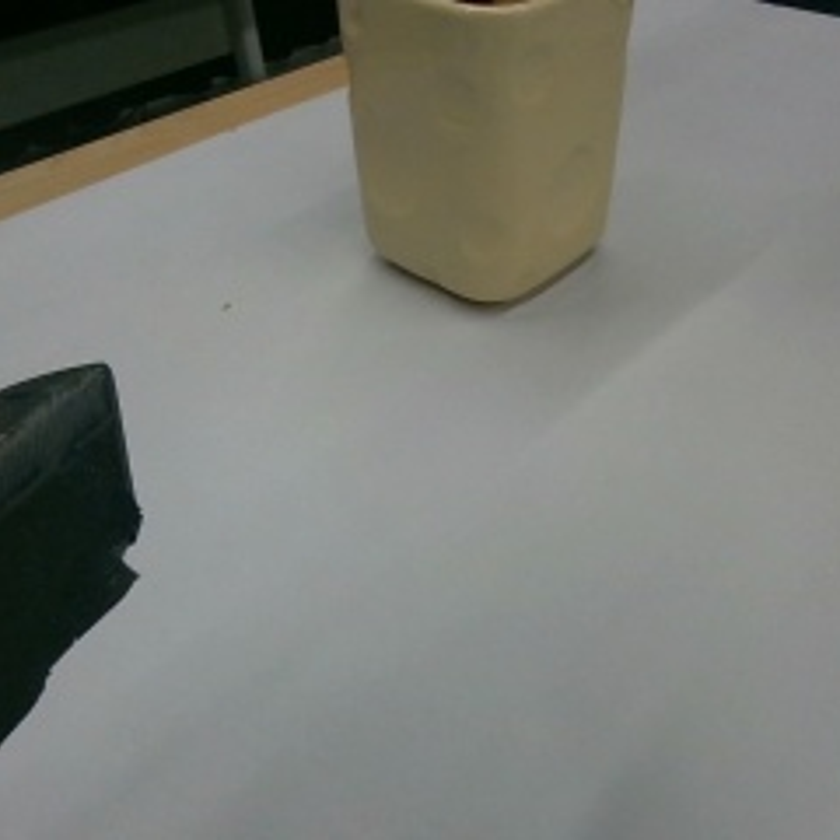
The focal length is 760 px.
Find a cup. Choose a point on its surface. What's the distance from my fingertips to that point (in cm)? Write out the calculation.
Where the fingertips would meet: pixel (488, 387), depth ≈ 10.8 cm
Cup: pixel (484, 145), depth ≈ 24.7 cm
Ahead = object depth − fingertip depth = 24.7 − 10.8 = 13.9 cm
Right of the fingertips ≈ 0.5 cm
Down from the fingertips ≈ -8.5 cm
Total distance = √(ahead² + right² + down²) = √(13.9² + 0.5² + (-8.5)²) = 16.3 cm
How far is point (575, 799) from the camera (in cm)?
16.7
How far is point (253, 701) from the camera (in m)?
0.186
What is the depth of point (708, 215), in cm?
35.1
